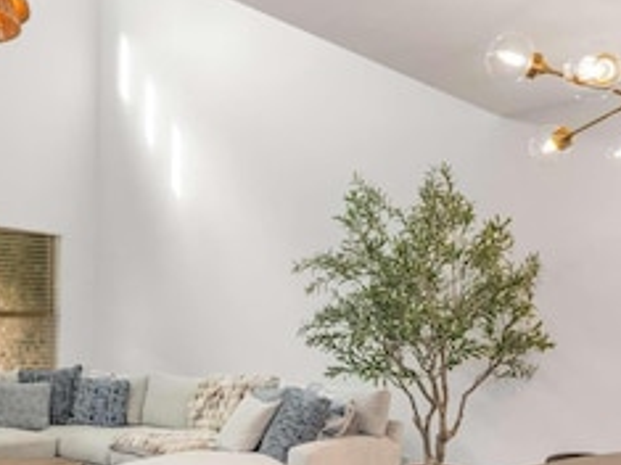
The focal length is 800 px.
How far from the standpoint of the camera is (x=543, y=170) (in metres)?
5.18

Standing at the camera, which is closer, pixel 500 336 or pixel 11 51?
pixel 500 336

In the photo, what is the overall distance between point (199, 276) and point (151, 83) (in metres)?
1.94

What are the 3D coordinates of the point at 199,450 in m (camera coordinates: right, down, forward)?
(-0.72, 1.42, 5.06)

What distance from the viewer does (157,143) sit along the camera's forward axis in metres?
7.65

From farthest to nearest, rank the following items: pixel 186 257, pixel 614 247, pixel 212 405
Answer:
pixel 186 257 > pixel 212 405 > pixel 614 247

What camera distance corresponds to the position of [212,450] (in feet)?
16.5

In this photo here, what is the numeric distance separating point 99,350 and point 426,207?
4.45 metres

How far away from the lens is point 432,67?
14.5ft

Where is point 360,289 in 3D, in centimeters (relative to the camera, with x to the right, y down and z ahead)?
(32, 39, 519)

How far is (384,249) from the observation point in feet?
16.2

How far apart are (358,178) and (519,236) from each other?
125cm

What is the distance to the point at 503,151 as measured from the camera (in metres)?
5.37

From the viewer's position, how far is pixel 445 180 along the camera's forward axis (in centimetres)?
543

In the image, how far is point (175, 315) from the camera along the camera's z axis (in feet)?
23.9

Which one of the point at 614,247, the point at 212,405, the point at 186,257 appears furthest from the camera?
the point at 186,257

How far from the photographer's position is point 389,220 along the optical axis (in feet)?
18.9

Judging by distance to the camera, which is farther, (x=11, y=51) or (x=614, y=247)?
(x=11, y=51)

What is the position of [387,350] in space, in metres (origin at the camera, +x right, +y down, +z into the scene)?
(0.46, 0.72, 4.78)

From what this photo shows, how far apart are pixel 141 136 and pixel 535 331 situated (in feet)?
14.6

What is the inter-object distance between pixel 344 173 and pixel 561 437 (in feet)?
8.12

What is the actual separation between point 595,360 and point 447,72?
1.92 m

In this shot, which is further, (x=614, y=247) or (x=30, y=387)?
(x=30, y=387)
